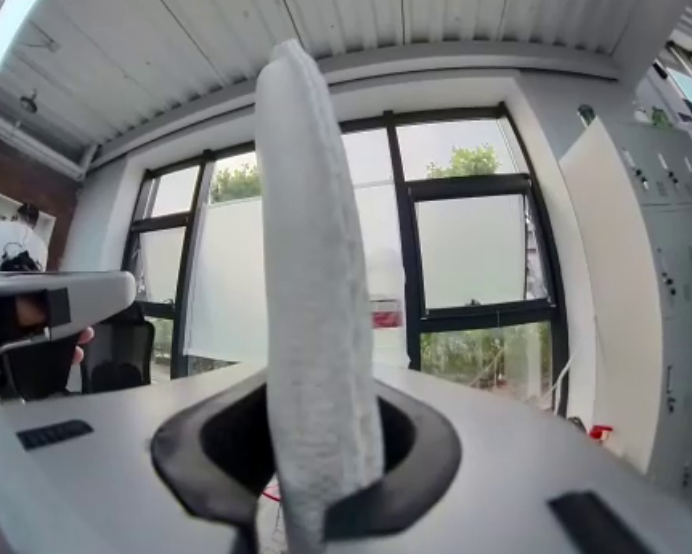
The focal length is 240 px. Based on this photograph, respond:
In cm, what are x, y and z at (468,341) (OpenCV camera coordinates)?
(75.4, 40.6, 145.0)

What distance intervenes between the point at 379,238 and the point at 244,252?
99.9 centimetres

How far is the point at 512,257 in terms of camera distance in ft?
4.838

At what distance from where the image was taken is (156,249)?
1.922 m

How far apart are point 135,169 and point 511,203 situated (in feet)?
11.369

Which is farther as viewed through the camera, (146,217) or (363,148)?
(146,217)

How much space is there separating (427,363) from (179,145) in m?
2.704

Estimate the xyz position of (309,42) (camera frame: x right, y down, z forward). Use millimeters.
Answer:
(-206, -1608, 1194)

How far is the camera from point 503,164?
152.8 cm

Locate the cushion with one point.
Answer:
(313,318)

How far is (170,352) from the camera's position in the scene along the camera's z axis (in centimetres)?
156.7

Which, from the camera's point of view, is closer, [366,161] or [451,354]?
[451,354]

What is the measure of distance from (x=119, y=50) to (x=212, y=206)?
153.3 centimetres

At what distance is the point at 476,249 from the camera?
151.0 centimetres

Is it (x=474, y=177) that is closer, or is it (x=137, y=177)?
(x=474, y=177)

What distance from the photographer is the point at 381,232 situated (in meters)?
1.571

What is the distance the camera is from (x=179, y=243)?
1.870 m

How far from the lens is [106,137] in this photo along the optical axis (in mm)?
1643
